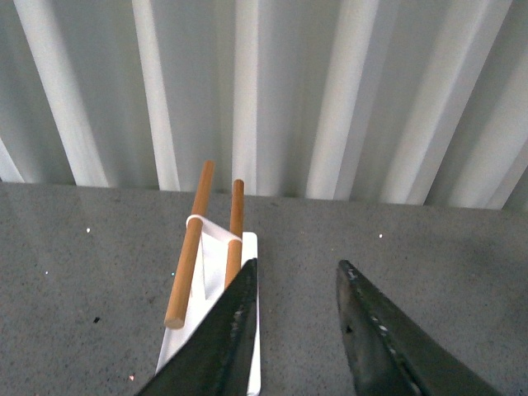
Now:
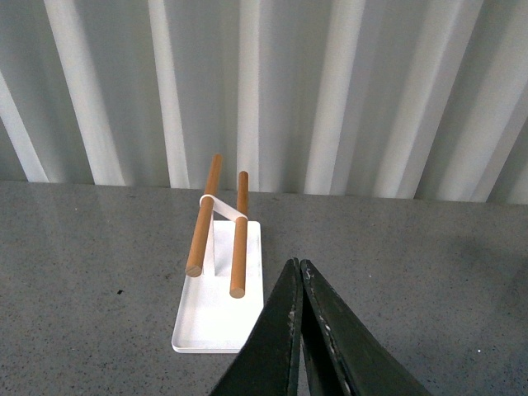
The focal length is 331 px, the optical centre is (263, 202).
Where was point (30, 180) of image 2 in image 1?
[3, 179]
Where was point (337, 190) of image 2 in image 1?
[341, 195]
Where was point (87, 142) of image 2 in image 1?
[64, 140]
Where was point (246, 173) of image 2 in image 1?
[241, 182]
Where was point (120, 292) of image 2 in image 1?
[96, 320]
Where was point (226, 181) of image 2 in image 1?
[221, 180]
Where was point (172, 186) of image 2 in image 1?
[161, 188]
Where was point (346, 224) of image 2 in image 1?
[351, 236]
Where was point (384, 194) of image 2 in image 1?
[392, 199]
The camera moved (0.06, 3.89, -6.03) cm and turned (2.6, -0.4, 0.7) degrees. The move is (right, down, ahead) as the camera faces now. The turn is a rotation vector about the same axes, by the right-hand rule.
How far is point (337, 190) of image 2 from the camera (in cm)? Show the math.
Match in image 1: (341, 195)
Lens distortion: small
Corrected for the turn = (341, 195) rotated by (-2.6, 0.4, -0.7) degrees = (343, 209)
Parallax in y = 209 - 190 = 19 px
Pixels from centre = 209 - 202 = 7 px
Depth = (focal length * move down - pixels from centre * move ahead) / parallax = (331 * 3.89 - 7 * (-6.03)) / 19 = (1287.59 - (-42.21)) / 19 = 1329.8 / 19 = 70.0 cm
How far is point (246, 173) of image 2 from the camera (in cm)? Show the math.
Match in image 1: (241, 182)
Lens distortion: small
Corrected for the turn = (241, 182) rotated by (-2.6, 0.4, -0.7) degrees = (243, 197)
Parallax in y = 197 - 173 = 24 px
Pixels from centre = 197 - 202 = -5 px
Depth = (focal length * move down - pixels from centre * move ahead) / parallax = (331 * 3.89 - (-5) * (-6.03)) / 24 = (1287.59 - 30.15) / 24 = 1257.44 / 24 = 52.4 cm
